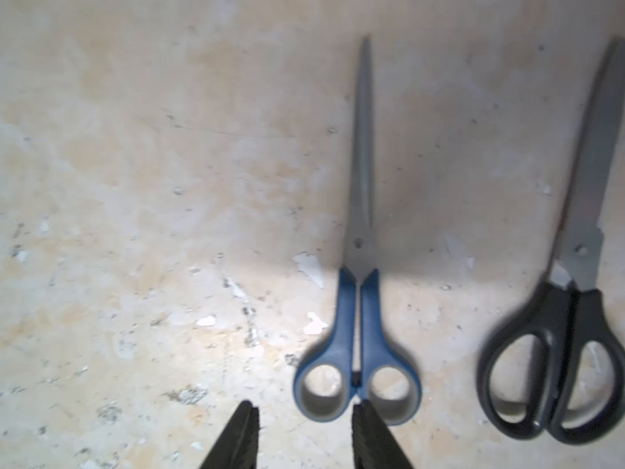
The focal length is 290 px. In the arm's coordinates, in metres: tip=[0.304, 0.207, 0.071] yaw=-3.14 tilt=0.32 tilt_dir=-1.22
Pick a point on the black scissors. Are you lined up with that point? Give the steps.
Black scissors: pixel (562, 316)
Where the gripper would land: (301, 336)
Error right in the picture ≈ 0.122 m
Error up in the picture ≈ 0.018 m
Picture right, in the arm's axes = (cos(yaw), sin(yaw)) = (cos(-3.14), sin(-3.14)) = (-1.000, -0.002)
Picture up, in the arm's axes = (-sin(yaw), cos(yaw)) = (0.002, -1.000)
Move = error right · picture right + error up · picture up = 0.122 · (-1.000, -0.002) + 0.018 · (0.002, -1.000) = (-0.122, -0.018) m
Goal = tip + move = (0.304, 0.207) + (-0.122, -0.018) = (0.182, 0.189) m
Length of the move = √((-0.122)² + (-0.018)²) = 0.123 m
Lined up (within 0.02 m)? 0.123 ≥ 0.02, so no
